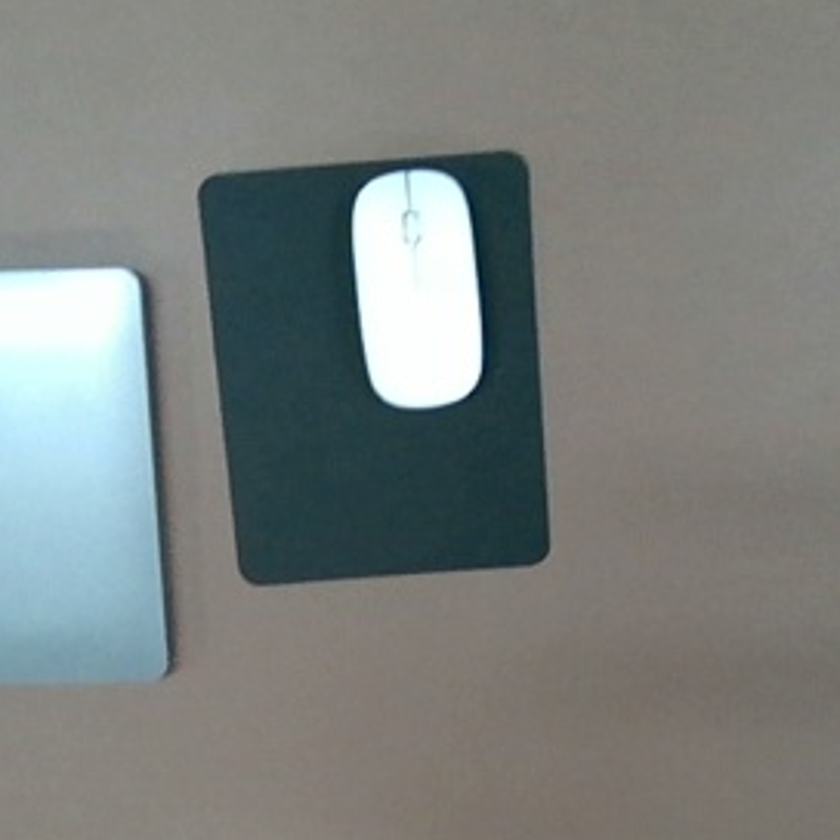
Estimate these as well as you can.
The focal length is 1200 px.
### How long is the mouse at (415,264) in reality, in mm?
116 millimeters

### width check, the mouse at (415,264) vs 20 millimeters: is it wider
yep

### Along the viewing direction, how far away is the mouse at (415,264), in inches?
23.1 inches

